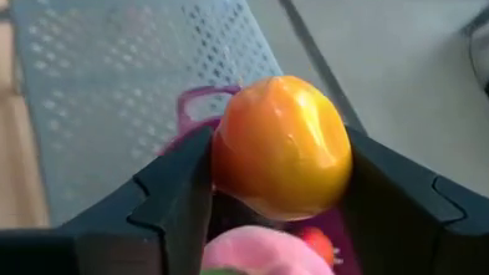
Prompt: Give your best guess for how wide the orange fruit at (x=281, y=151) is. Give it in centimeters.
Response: 2.9

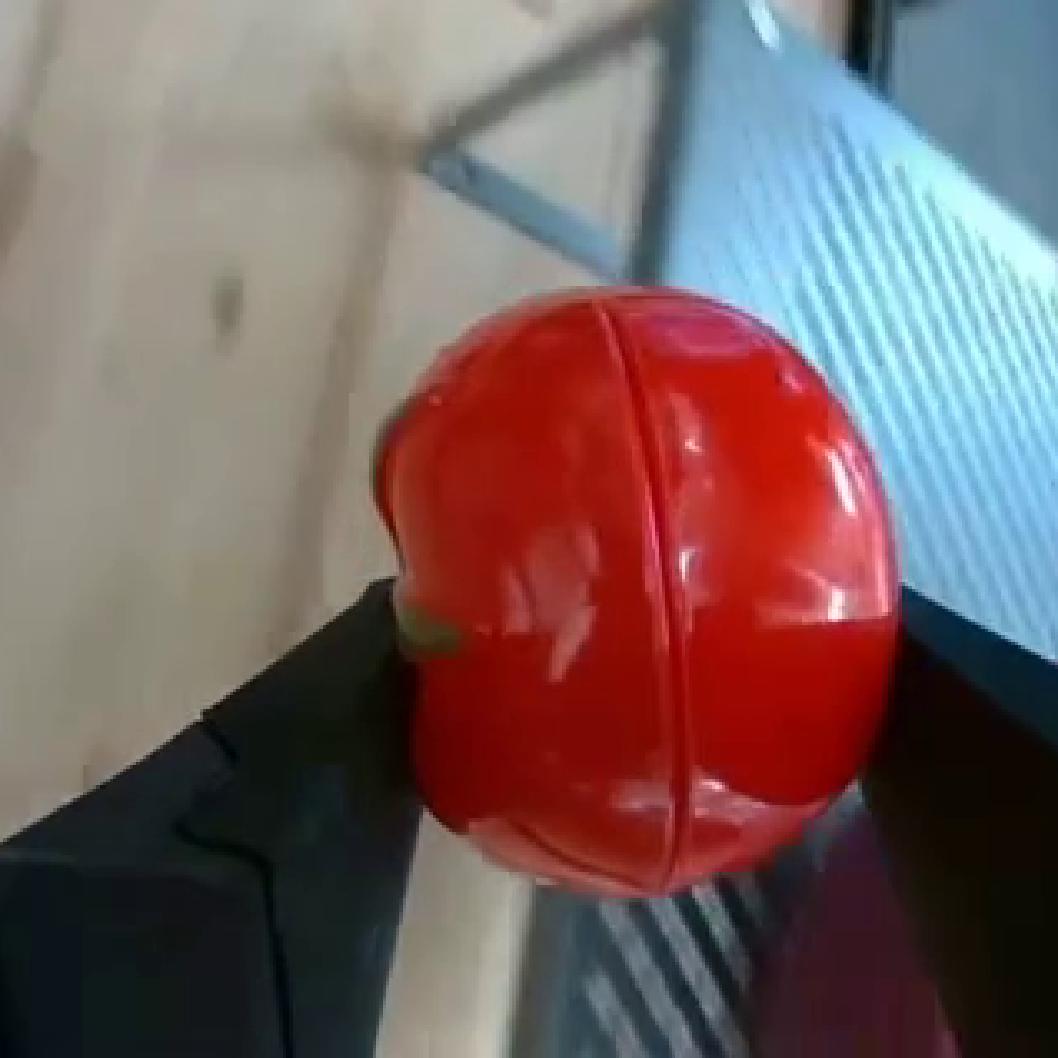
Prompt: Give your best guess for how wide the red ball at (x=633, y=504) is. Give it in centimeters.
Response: 4.1

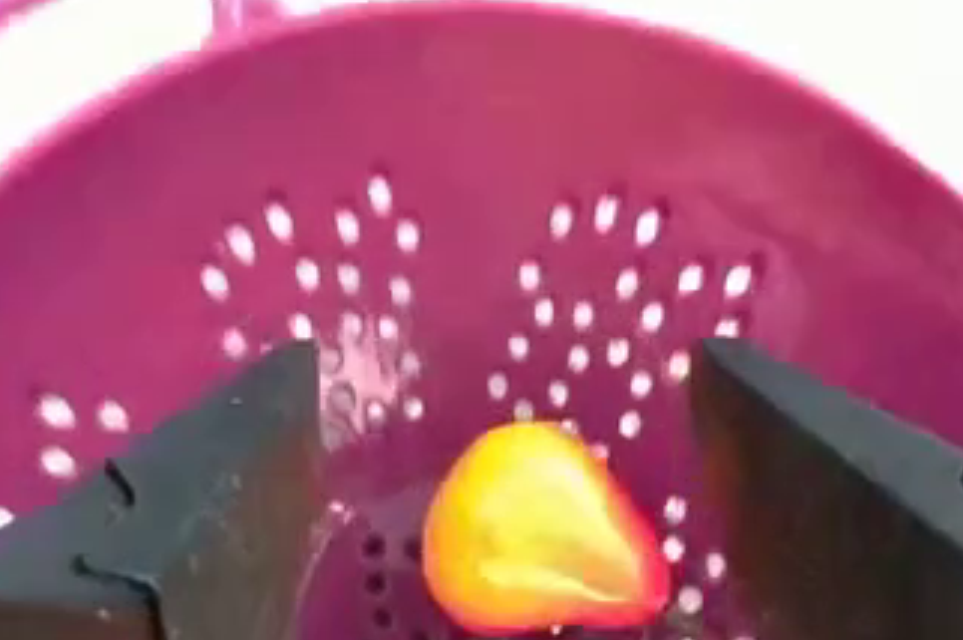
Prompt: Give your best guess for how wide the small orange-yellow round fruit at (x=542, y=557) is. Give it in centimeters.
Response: 3.4

